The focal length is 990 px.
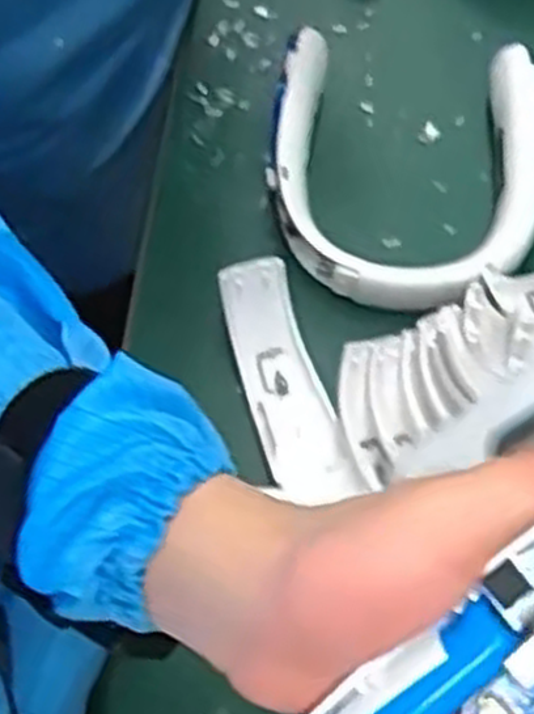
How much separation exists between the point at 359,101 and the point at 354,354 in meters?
0.240

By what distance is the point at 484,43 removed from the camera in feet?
2.491

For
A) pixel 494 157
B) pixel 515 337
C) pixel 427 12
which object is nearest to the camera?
pixel 515 337

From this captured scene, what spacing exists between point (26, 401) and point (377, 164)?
0.473 meters

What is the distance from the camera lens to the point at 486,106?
72.6 cm

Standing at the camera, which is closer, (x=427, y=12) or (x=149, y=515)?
(x=149, y=515)

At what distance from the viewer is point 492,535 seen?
0.827ft

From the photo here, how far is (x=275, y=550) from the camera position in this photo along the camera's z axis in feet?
0.862

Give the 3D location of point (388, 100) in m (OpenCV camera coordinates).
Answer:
(0.092, -0.195, 0.744)

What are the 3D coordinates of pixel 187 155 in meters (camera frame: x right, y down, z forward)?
(-0.058, -0.149, 0.723)

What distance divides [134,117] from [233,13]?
115 millimetres

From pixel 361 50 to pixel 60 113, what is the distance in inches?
9.55

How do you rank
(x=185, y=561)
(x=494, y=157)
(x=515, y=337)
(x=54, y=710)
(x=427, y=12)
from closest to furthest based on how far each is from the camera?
(x=185, y=561) → (x=54, y=710) → (x=515, y=337) → (x=494, y=157) → (x=427, y=12)

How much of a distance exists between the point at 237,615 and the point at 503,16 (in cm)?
63.9

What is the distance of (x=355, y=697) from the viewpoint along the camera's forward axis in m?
0.276

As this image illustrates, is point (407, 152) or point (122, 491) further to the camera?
point (407, 152)

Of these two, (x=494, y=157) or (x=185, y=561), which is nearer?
(x=185, y=561)

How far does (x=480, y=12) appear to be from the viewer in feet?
2.554

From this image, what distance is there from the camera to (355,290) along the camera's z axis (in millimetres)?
660

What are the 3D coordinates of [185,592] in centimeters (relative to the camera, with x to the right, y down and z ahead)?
(-2.3, 6.5, 27.7)

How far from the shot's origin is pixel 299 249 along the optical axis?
67.1cm

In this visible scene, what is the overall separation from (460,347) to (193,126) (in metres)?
0.273

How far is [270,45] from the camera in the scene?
752 mm
